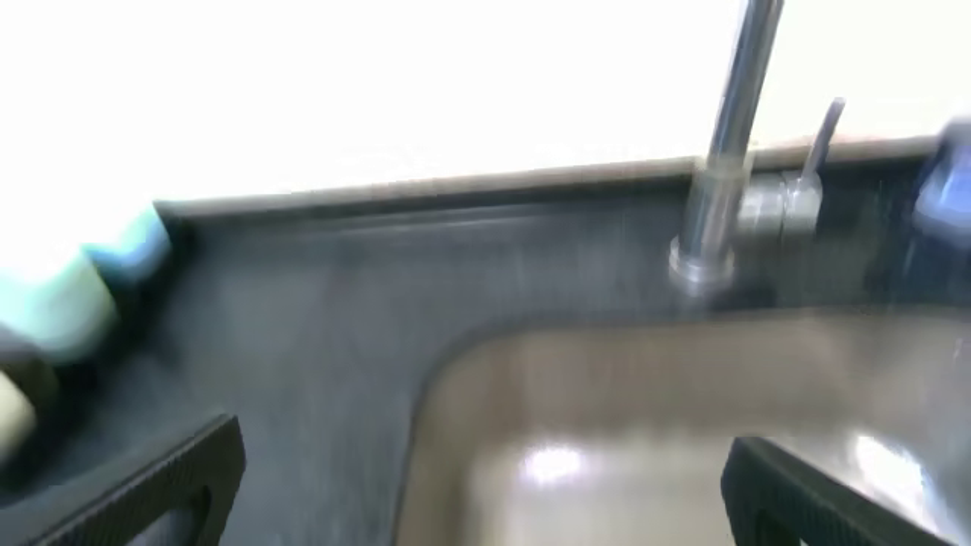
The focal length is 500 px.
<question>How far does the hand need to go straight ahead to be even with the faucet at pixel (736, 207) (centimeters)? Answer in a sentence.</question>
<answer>Counting only the direction the gripper points, the faucet at pixel (736, 207) is ahead of the jaw tips by 26.8 cm.</answer>
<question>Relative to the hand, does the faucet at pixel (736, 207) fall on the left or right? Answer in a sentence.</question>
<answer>Horizontally, the faucet at pixel (736, 207) is offset from the gripper to the right.</answer>
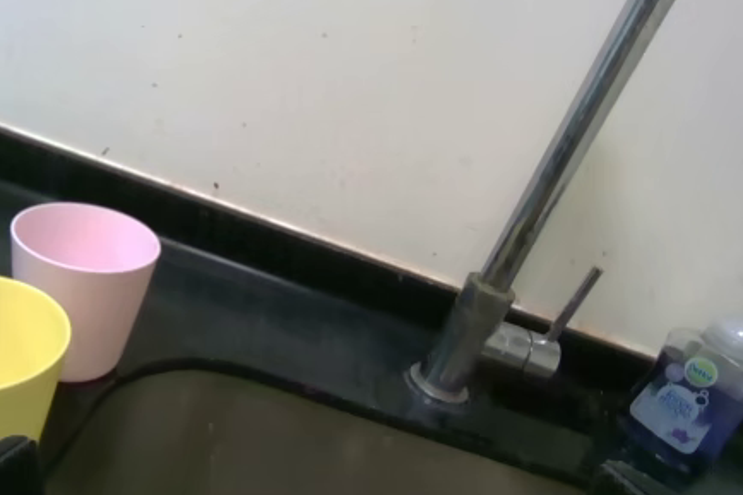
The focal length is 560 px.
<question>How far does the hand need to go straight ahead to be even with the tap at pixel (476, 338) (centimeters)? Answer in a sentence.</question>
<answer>Counting only the direction the gripper points, the tap at pixel (476, 338) is ahead of the jaw tips by 27.4 cm.</answer>
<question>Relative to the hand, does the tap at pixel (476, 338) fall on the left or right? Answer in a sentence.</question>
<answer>Horizontally, the tap at pixel (476, 338) is offset from the gripper to the right.</answer>
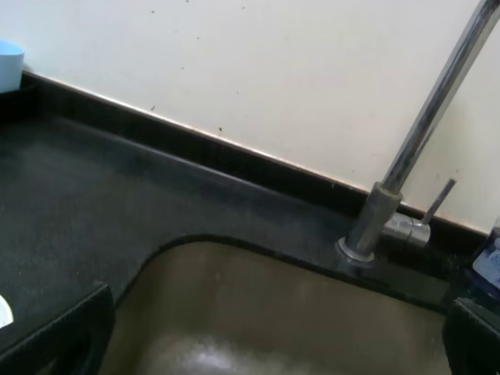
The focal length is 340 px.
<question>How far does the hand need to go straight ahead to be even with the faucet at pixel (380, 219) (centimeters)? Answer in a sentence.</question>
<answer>Counting only the direction the gripper points, the faucet at pixel (380, 219) is ahead of the jaw tips by 27.4 cm.</answer>
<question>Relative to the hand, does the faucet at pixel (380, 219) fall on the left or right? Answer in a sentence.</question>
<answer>Horizontally, the faucet at pixel (380, 219) is offset from the gripper to the right.</answer>
